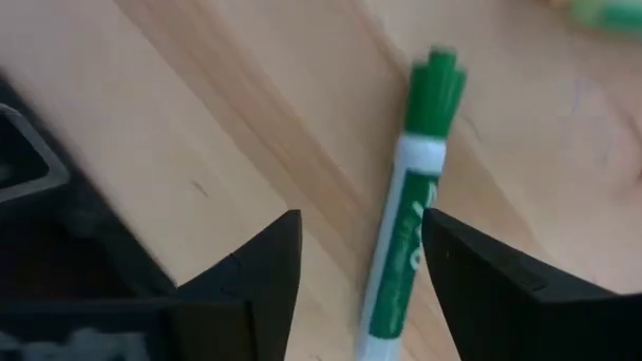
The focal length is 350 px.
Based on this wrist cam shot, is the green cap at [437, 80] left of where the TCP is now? No
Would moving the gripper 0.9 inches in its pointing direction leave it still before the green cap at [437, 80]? No
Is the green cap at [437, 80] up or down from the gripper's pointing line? Up
